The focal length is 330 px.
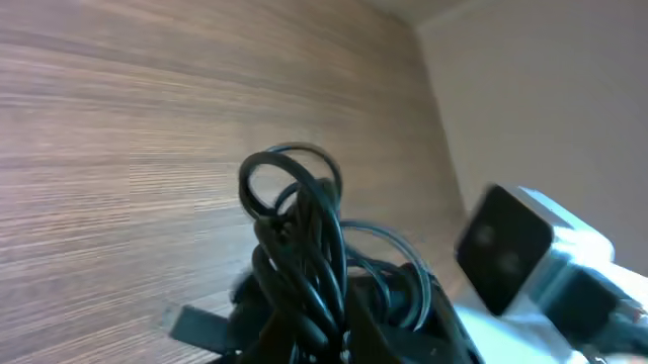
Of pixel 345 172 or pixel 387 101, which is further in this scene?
pixel 387 101

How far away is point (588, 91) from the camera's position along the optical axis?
24.65 inches

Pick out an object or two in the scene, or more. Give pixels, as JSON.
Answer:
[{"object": "cables", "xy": [303, 252]}]

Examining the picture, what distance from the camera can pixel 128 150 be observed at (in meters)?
0.297

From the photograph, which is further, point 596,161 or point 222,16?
point 596,161

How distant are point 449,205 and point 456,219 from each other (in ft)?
0.129

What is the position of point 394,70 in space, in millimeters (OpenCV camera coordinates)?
(149, -241, 701)

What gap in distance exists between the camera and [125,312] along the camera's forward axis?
0.874 ft

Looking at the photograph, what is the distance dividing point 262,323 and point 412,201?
1.806 feet

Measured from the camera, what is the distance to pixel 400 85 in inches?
27.70

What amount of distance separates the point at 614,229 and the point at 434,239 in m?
0.331

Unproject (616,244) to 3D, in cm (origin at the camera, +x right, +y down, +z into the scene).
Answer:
(55.1, 11.6, 61.4)

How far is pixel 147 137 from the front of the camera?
0.311 meters

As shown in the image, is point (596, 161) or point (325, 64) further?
point (596, 161)

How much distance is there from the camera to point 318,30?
542 millimetres

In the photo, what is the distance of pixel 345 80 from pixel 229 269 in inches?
14.69

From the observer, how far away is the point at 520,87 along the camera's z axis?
704mm

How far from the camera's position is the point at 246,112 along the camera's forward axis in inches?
15.77
